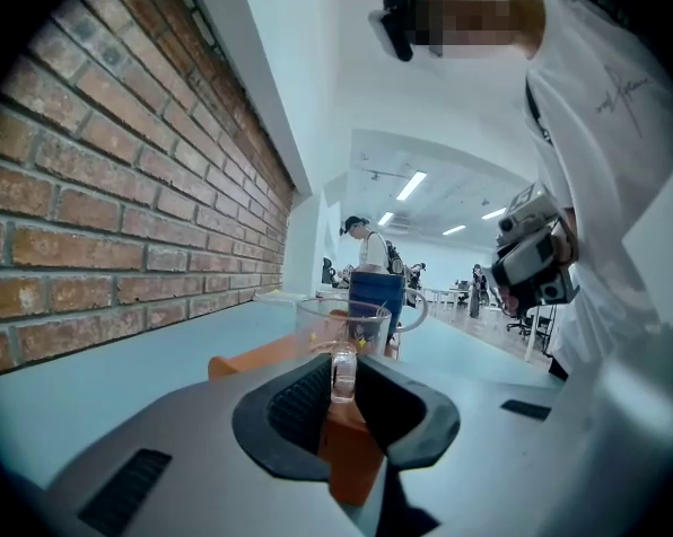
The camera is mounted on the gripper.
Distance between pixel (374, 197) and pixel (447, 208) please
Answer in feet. About 6.5ft
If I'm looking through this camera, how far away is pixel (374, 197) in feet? About 14.1ft
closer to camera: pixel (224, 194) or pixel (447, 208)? Pixel (224, 194)
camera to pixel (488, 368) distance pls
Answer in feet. About 0.8ft
